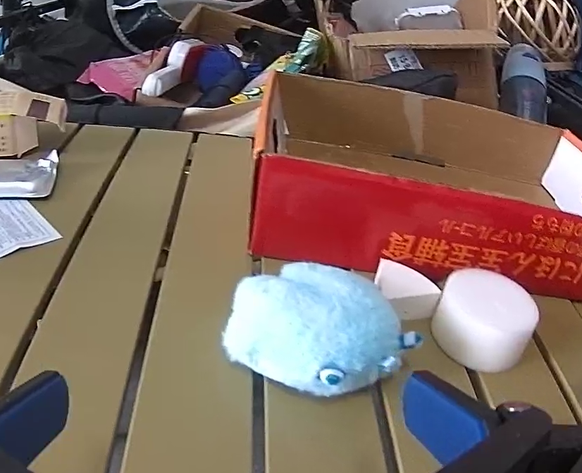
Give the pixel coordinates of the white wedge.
404,280
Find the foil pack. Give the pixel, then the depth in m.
3,182, 0.361m
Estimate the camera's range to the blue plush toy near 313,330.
Approximately 0.234m
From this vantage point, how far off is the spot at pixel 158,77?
Approximately 0.575m
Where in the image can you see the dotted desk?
No dotted desk in view
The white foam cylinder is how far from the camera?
Approximately 0.276m
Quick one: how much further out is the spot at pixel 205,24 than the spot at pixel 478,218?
Approximately 0.497m
